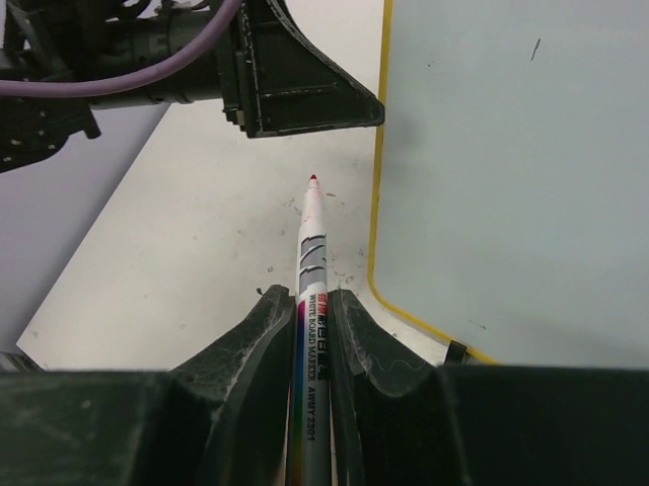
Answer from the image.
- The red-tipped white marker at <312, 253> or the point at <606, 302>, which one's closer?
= red-tipped white marker at <312, 253>
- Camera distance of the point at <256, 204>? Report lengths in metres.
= 0.555
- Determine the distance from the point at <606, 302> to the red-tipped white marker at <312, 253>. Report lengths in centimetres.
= 20.8
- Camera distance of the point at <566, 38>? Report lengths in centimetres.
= 22.5
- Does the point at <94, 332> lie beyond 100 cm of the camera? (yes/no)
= no
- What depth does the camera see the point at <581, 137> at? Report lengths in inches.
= 9.3
